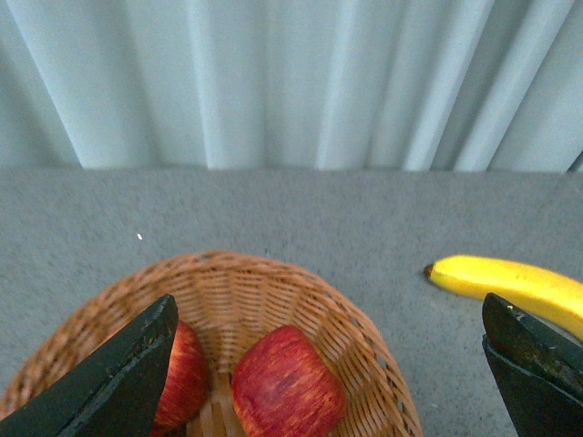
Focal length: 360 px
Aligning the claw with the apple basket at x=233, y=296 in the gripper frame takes 5.4 cm to the left and 12.2 cm down.
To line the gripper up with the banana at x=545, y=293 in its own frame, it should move 21.4 cm to the right and 14.1 cm down.
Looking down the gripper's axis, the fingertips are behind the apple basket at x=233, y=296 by 14.0 cm.
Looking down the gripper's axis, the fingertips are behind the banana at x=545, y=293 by 16.5 cm.
